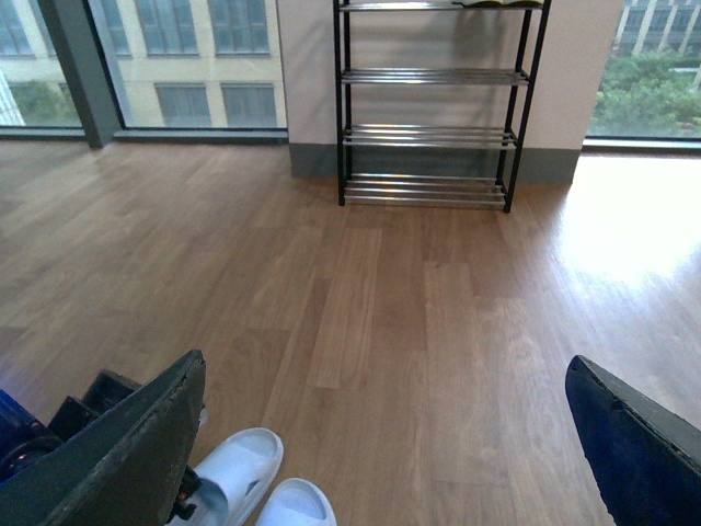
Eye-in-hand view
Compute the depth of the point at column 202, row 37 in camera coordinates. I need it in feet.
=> 5.8
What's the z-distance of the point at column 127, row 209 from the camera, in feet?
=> 4.5
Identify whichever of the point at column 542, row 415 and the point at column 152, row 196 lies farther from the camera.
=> point at column 152, row 196
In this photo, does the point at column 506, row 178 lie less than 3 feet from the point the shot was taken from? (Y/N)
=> N
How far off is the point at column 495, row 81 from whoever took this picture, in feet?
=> 4.1
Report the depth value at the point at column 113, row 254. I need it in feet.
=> 3.7
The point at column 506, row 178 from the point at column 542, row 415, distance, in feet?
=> 3.3
